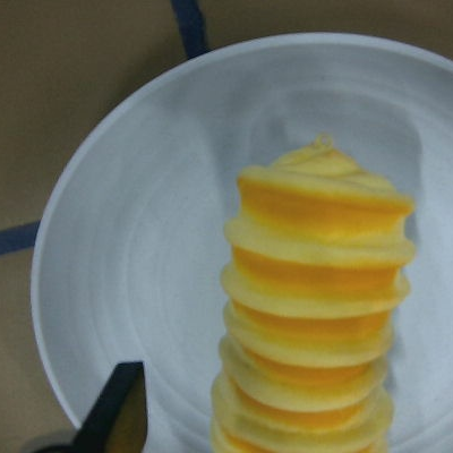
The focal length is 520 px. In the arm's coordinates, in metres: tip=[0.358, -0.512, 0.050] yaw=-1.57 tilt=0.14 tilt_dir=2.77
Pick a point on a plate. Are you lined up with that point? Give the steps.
Plate: at (130, 254)
Where the gripper would land: (302, 369)
Gap right in the picture ≈ -0.066 m
Gap up in the picture ≈ 0.020 m
Picture right, in the arm's axes = (cos(yaw), sin(yaw)) = (cos(-1.57), sin(-1.57)) = (0.001, -1.000)
Picture up, in the arm's axes = (-sin(yaw), cos(yaw)) = (1.000, 0.001)
Move = gap right · picture right + gap up · picture up = -0.066 · (0.001, -1.000) + 0.020 · (1.000, 0.001) = (0.020, 0.066) m
New position = tip + move = (0.358, -0.512) + (0.020, 0.066) = (0.378, -0.446) m
Distance to move = √(0.020² + 0.066²) = 0.069 m
Lined up (within 0.02 m)? 0.069 ≥ 0.02, so no
